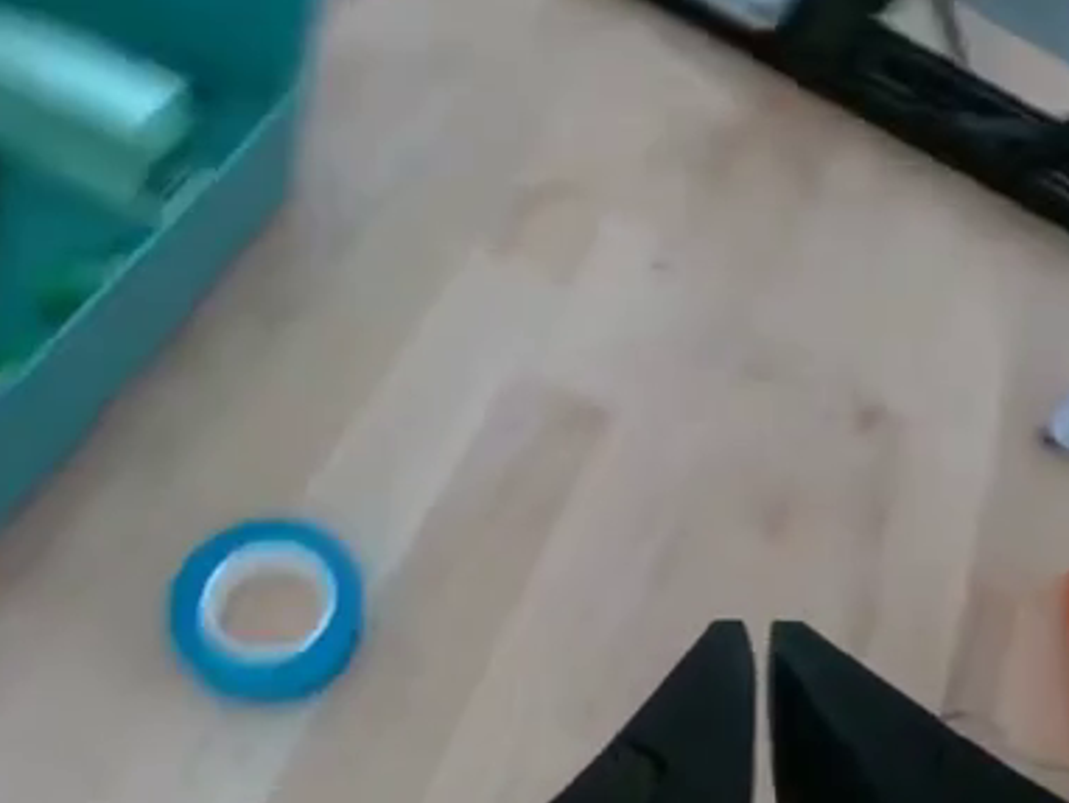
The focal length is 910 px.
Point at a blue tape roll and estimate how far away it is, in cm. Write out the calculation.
Location: (286, 675)
Opposite edges: (265, 521), (265, 700)
Size in the image = 700 - 521 = 179 px
Actual size ≈ 6.2 cm
Depth = focal length × actual size / size in the image = 910 × 6.2 / 179 = 31.5 cm
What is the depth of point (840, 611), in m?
0.405
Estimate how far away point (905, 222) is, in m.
0.537
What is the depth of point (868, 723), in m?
0.078
